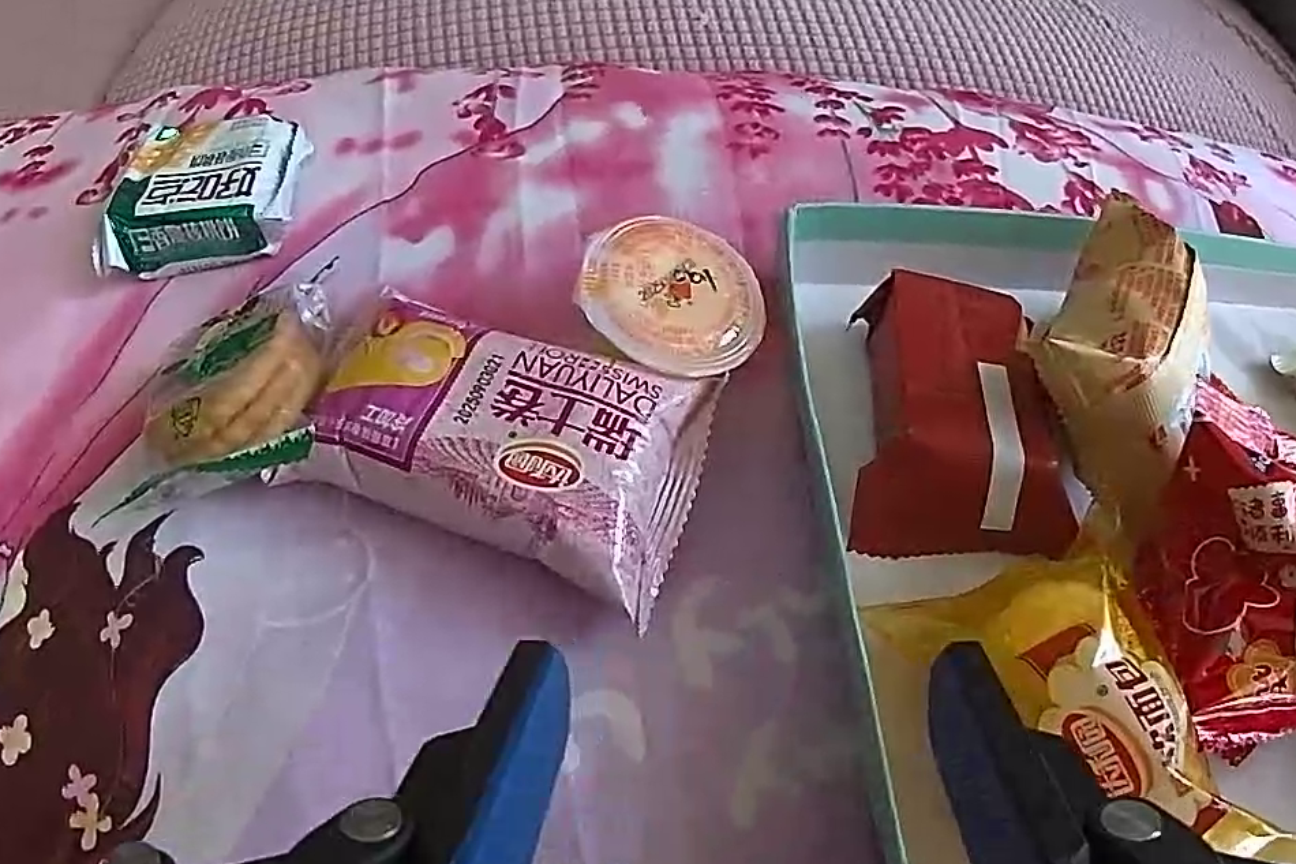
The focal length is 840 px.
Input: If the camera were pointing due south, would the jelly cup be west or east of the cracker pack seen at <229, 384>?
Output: West.
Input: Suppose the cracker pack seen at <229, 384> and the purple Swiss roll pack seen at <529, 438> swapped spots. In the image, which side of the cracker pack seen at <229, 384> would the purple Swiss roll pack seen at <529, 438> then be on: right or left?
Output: Left.
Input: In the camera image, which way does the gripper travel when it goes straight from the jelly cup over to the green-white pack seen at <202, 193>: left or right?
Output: Left.
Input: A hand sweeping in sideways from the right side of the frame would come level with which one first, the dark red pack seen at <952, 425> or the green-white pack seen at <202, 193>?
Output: The dark red pack.
